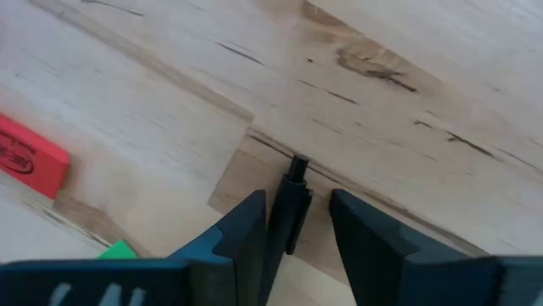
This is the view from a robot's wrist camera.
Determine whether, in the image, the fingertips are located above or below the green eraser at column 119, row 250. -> Above.
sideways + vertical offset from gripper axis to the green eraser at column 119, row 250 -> 83 millimeters left and 29 millimeters down.
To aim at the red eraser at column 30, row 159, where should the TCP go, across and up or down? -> 116 millimeters left and 13 millimeters up.
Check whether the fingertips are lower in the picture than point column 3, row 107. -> Yes.
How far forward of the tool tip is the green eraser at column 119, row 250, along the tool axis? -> 5 millimeters.
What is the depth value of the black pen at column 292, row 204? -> 106 millimeters.
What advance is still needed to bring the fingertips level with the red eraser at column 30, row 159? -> 12 millimeters.
